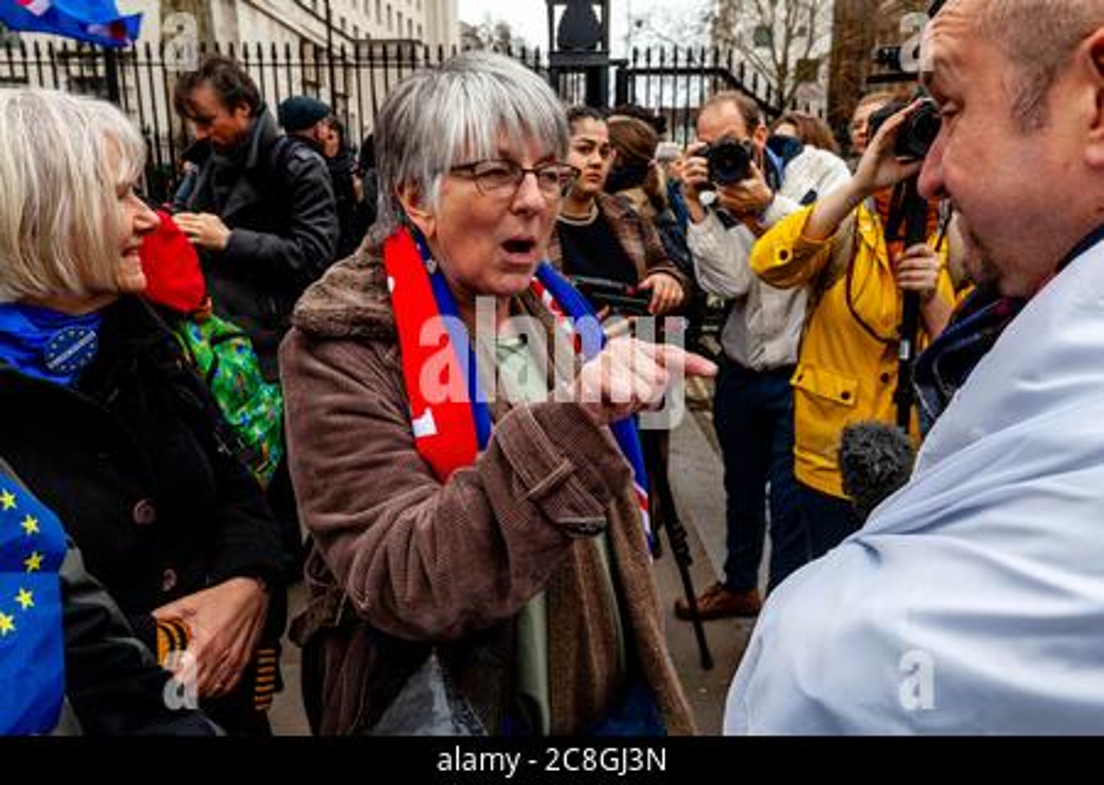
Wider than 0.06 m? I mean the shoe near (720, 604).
Yep
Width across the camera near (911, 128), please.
0.14 m
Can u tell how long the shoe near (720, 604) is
0.28 m
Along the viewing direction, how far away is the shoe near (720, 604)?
3.63 m
